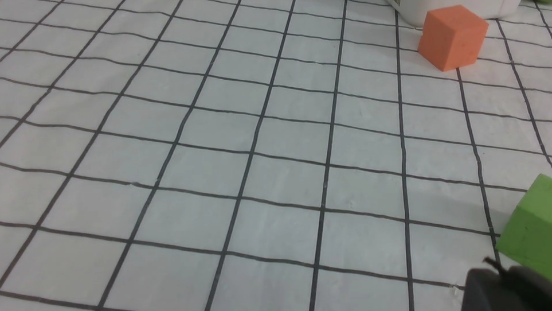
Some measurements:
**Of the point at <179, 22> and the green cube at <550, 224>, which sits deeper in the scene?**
the point at <179, 22>

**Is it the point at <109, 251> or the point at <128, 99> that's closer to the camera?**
the point at <109, 251>

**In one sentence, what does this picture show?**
A white cloth with a dark grid pattern is spread out with an orange block near the top and a green block at the right edge, and a dark gripper tip shows in the lower right corner.

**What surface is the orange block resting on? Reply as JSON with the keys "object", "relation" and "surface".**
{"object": "orange block", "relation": "on", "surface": "white cloth with dark grid lines"}

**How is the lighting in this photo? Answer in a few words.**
Fairly even, with soft shadows.

